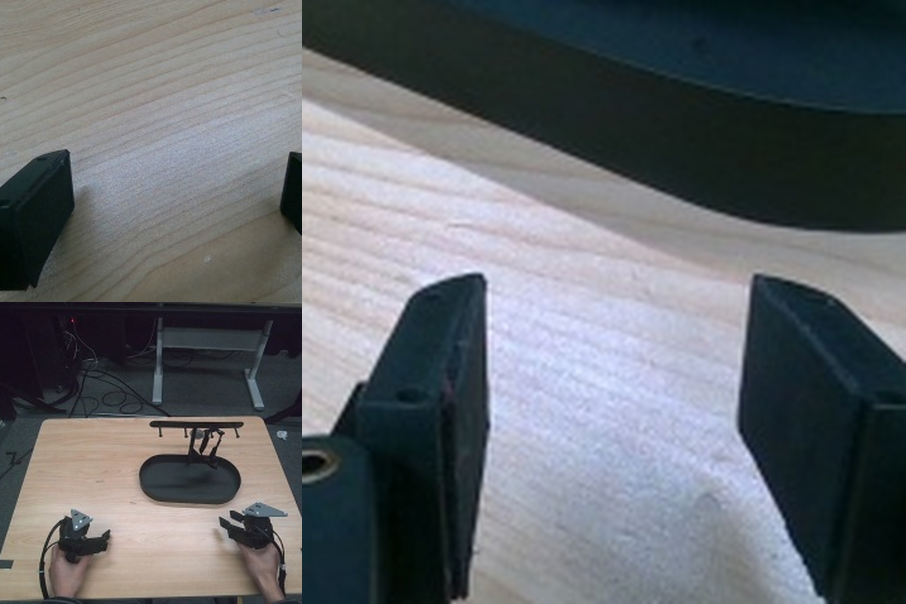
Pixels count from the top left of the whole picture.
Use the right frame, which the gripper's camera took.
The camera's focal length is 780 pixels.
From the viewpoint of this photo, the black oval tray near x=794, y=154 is 0.136 m away.
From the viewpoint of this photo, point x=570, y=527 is 0.120 m away.
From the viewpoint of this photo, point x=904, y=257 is 0.148 m away.
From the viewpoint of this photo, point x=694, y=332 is 0.140 m away.
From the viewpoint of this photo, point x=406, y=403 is 0.073 m away.
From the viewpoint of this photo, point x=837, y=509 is 0.078 m away.
